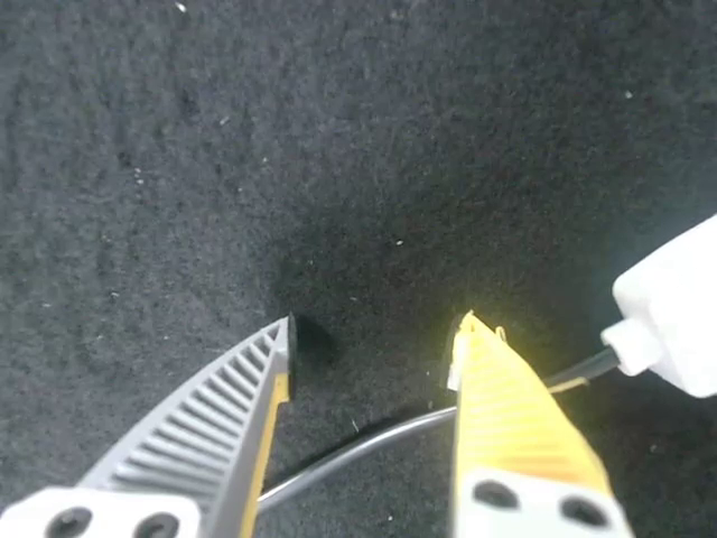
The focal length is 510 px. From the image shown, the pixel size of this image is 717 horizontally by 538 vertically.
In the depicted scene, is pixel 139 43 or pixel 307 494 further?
pixel 307 494

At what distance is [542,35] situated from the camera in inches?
4.47

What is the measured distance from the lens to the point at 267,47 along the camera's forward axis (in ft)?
0.364

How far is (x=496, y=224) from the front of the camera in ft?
0.401

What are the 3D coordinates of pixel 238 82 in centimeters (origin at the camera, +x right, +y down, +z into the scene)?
(-2.4, -3.9, 11.2)

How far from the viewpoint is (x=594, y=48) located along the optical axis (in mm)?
115

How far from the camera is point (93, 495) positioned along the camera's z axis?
0.232 ft

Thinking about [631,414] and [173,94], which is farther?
[631,414]

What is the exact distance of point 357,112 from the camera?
115 millimetres

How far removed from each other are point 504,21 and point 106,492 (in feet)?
0.382

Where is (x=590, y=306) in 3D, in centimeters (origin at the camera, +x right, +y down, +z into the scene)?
(6.1, 1.1, 12.7)

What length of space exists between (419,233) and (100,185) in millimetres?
74

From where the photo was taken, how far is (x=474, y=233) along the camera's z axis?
122 mm

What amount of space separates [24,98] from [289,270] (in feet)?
0.225

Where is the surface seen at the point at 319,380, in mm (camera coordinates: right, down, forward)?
(-6, 30, 129)

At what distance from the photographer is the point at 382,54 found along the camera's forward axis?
0.113 meters

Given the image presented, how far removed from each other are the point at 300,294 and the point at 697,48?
4.22 inches

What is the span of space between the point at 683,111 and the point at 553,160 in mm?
32

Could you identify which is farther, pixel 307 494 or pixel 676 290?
pixel 307 494

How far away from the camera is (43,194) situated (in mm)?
116
